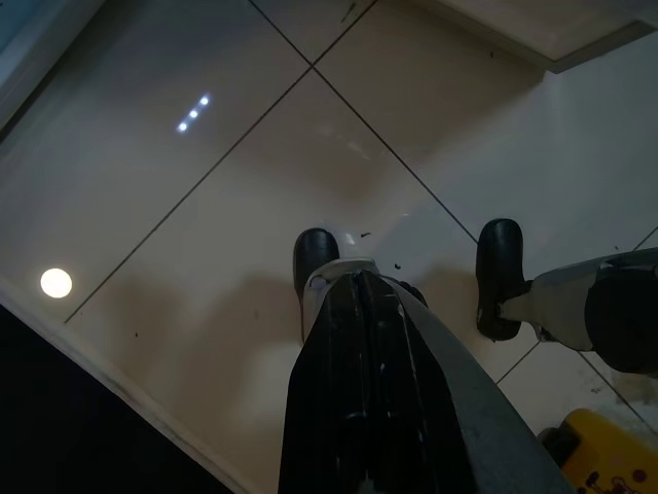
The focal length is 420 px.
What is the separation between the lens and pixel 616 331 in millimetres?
344

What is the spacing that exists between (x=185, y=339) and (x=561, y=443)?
1.991ft

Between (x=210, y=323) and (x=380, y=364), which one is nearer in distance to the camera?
(x=380, y=364)

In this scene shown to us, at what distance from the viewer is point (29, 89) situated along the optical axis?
20.77 inches

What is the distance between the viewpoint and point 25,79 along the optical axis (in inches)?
20.14

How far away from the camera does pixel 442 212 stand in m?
0.637

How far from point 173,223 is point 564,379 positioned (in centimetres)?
66.1

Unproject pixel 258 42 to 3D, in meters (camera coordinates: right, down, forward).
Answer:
(-0.105, -0.283, 0.583)

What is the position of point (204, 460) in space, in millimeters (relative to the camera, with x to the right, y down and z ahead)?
(-196, 321, 634)

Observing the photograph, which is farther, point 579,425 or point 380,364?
point 579,425

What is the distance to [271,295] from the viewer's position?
626 mm

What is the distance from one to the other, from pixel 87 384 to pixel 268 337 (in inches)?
10.47

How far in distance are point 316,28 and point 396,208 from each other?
0.911ft

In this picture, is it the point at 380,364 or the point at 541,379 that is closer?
the point at 380,364

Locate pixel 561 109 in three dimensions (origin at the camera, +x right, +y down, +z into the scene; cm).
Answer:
(33.8, -20.4, 62.6)

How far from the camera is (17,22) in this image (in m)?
0.461

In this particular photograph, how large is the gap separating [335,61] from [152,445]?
61.9 cm

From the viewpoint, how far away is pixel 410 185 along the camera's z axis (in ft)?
2.056

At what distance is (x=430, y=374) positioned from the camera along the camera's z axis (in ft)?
0.230

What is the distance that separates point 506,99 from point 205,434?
26.32 inches

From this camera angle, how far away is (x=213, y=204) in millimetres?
607
